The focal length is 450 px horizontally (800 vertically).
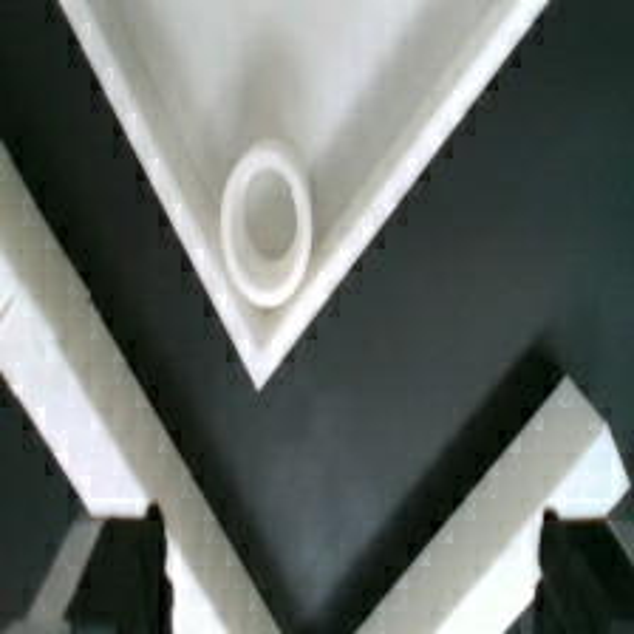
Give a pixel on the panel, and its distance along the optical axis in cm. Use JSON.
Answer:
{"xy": [341, 114], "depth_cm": 17.8}

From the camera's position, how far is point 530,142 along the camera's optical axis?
18.5cm

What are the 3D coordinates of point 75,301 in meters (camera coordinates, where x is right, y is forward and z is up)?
(-0.101, 0.184, 0.002)

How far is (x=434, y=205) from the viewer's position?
0.188 meters

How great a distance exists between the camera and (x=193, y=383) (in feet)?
0.651

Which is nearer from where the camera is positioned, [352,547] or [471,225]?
[471,225]

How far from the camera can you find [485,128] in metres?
0.183

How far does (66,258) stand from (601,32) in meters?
0.225

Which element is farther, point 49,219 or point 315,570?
point 315,570

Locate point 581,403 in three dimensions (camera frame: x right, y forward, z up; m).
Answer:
(0.111, 0.192, -0.022)

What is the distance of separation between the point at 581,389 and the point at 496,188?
6.9 centimetres

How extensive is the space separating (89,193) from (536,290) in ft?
0.625

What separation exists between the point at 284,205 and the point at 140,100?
0.058 m

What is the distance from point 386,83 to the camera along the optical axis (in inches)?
6.93

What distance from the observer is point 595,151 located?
7.35 inches

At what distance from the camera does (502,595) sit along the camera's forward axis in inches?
7.63

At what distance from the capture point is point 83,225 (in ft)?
0.610

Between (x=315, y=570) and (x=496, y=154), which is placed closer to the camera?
(x=496, y=154)
